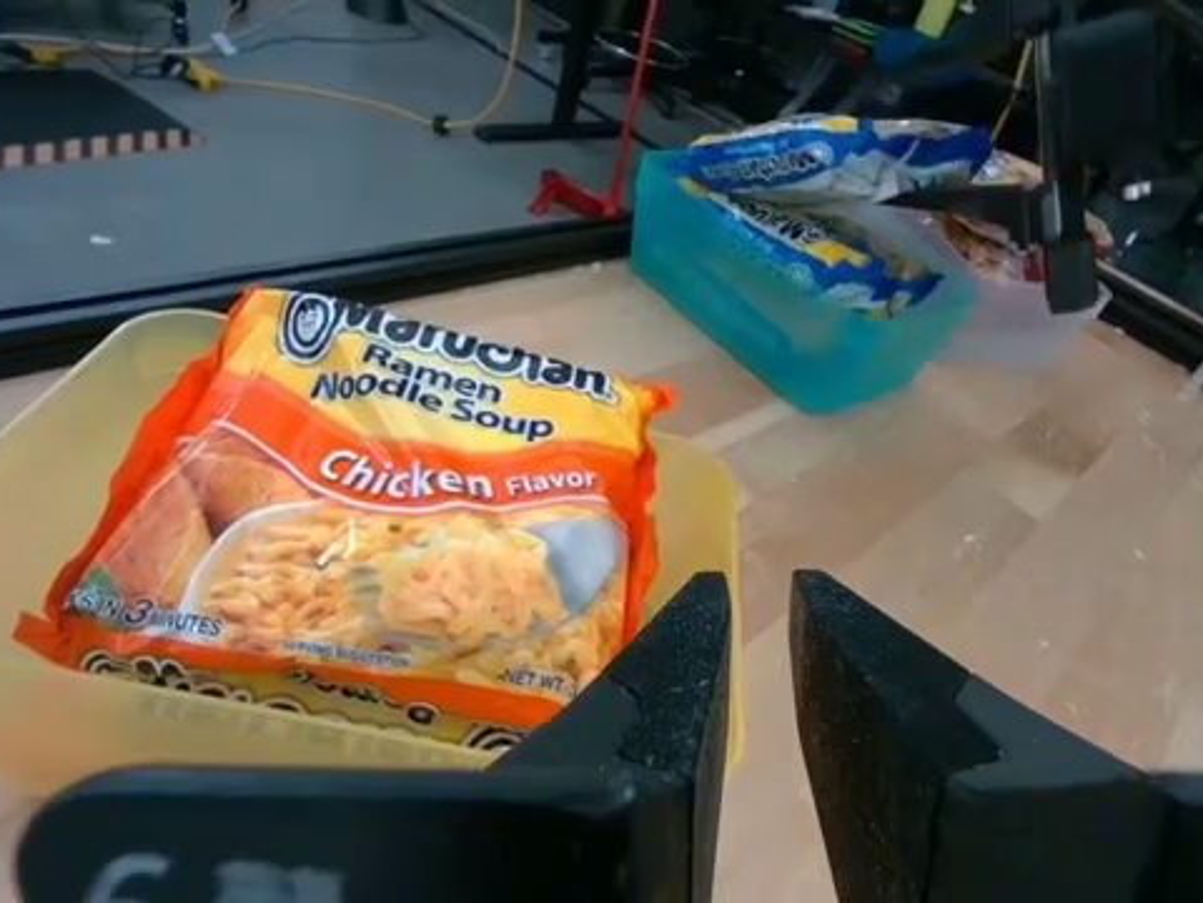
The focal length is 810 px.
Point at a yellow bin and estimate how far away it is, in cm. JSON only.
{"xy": [46, 723], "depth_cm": 16.1}
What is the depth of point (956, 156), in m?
0.431
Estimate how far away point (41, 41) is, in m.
2.074
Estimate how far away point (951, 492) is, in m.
0.414
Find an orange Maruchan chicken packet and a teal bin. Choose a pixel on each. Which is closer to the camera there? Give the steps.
Orange Maruchan chicken packet: at (367, 555), depth ≈ 18.6 cm
Teal bin: at (830, 354), depth ≈ 40.8 cm
Depths: 18.6 < 40.8
Answer: orange Maruchan chicken packet
